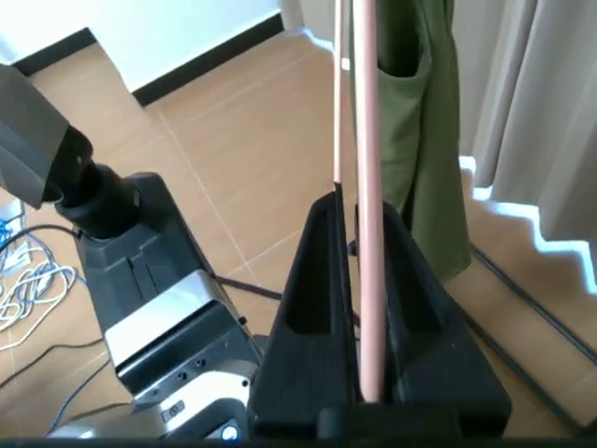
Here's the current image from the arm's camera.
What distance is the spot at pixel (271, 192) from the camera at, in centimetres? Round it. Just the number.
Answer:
142
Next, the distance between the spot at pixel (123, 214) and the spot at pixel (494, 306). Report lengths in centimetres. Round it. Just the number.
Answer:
92
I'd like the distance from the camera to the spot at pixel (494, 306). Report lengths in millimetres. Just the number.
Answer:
1028
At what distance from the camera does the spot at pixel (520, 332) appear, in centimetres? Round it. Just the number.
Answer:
98
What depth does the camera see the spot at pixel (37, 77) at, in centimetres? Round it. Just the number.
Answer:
215
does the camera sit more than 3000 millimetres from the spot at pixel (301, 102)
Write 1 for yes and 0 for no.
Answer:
0
